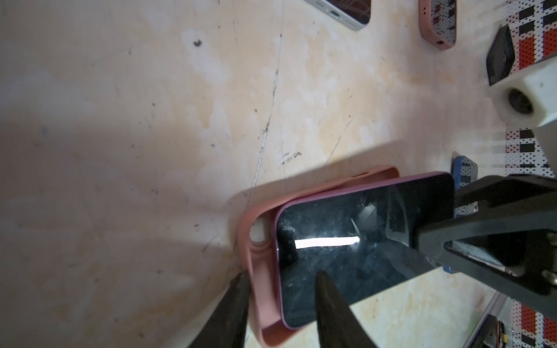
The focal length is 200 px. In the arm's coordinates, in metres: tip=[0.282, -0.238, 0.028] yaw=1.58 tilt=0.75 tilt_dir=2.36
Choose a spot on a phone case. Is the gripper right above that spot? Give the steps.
Phone case: pixel (262, 301)
Spot straight below the gripper: (264, 272)
Offset right in the image ~ 0.000 m
Offset up in the image ~ -0.015 m
Image right, in the arm's axes = (cos(yaw), sin(yaw)) = (cos(1.58), sin(1.58)) = (-0.009, 1.000)
Image up, in the arm's axes = (-sin(yaw), cos(yaw)) = (-1.000, -0.009)
Move = offset right * image right + offset up * image up = 0.000 * (-0.009, 1.000) + (-0.015) * (-1.000, -0.009) = (0.015, 0.000) m
Goal = tip + move = (0.282, -0.238) + (0.015, 0.000) = (0.297, -0.238) m
Length of the move = sqrt(0.015**2 + 0.000**2) = 0.015 m
Lined up (within 0.02 m)? 0.015 < 0.02, so yes
